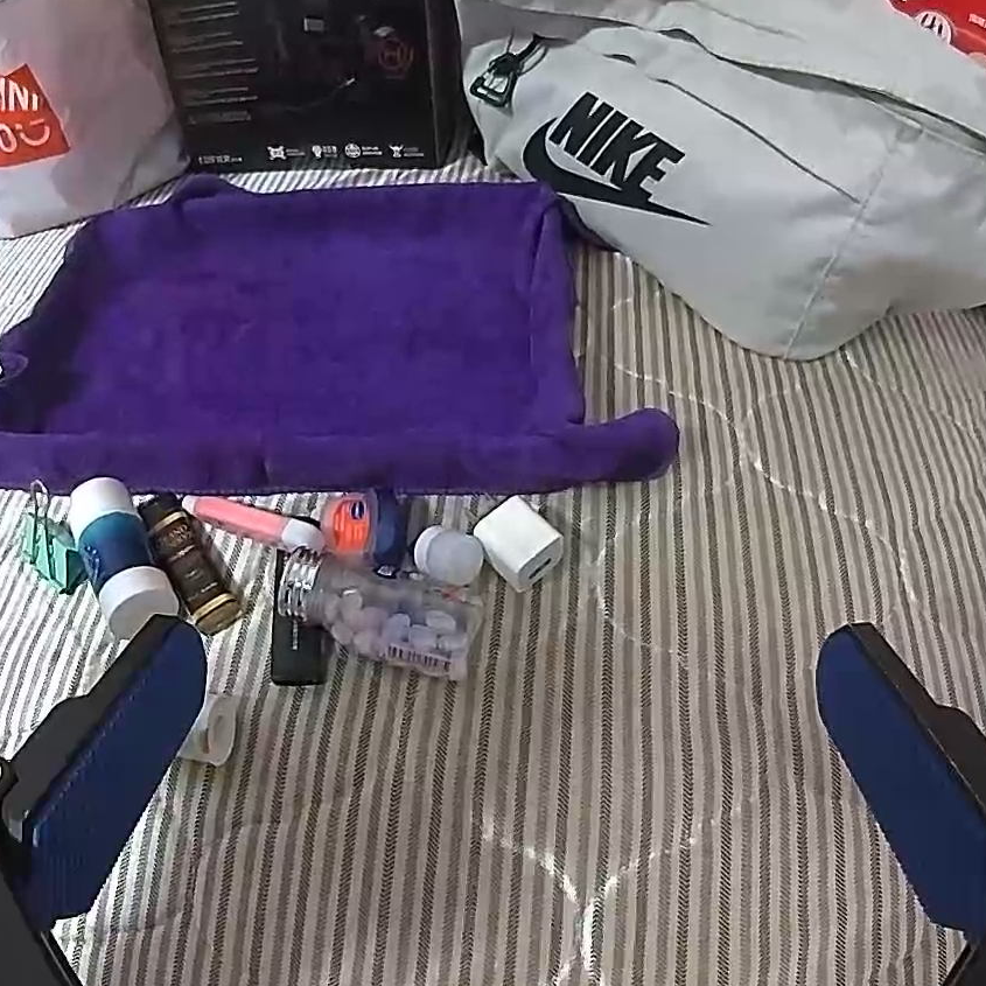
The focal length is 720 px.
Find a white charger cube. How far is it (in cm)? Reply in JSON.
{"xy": [519, 542], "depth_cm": 29.5}
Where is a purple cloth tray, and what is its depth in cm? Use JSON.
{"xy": [289, 337], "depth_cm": 40.2}
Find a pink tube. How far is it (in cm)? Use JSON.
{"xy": [254, 521], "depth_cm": 30.5}
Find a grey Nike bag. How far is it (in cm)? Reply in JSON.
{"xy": [756, 139], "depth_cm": 32.4}
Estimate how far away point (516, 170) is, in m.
0.463
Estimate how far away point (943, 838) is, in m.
0.064
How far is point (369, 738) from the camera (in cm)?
26.3
